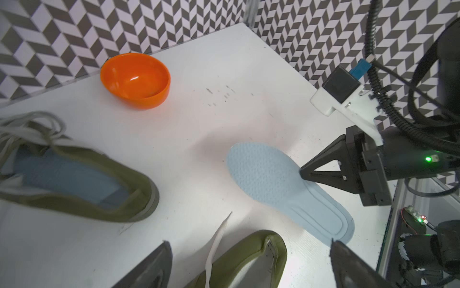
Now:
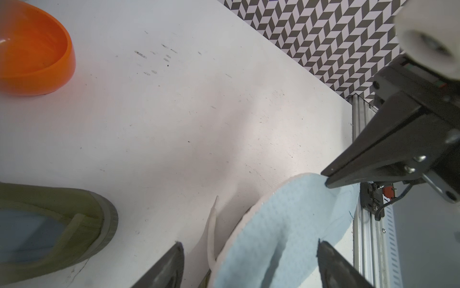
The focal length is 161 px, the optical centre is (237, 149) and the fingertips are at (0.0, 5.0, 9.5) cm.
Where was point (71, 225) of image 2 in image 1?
[132, 195]
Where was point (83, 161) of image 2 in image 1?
[152, 156]
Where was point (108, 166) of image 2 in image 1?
[165, 164]
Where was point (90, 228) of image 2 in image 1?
[141, 201]
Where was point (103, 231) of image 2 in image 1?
[147, 206]
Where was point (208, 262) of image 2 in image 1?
[206, 264]
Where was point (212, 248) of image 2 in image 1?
[213, 253]
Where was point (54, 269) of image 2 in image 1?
[114, 220]
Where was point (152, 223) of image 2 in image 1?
[178, 214]
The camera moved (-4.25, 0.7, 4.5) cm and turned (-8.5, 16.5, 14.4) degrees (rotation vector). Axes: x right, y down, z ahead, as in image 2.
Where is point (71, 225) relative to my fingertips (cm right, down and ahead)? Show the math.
Match in image 1: (132, 195)
Lens distortion: small, but non-square pixels can throw off triangulation
Depth ≈ 13.1 cm
Right of the camera ≈ -13.6 cm
Down from the camera ≈ 5.8 cm
Offset = (right, down, depth) − fingertips = (-13.6, 5.8, 13.1) − (0.0, 5.0, 9.5) = (-13.6, 0.8, 3.6) cm
Between the fingers? no
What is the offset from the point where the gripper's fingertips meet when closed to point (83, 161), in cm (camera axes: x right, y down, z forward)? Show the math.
Match in image 1: (152, 156)
Lens distortion: small
With the camera's turn undone = (152, 156) rotated by (8.5, -16.5, -14.4) degrees = (84, 163)
Disparity in y = 163 − 161 = 2 px, too small to triangulate
Depth ≈ 20.9 cm
Right of the camera ≈ -20.2 cm
Down from the camera ≈ 1.5 cm
Offset = (right, down, depth) − fingertips = (-20.2, 1.5, 20.9) − (0.0, 5.0, 9.5) = (-20.2, -3.5, 11.4) cm
Between the fingers? no
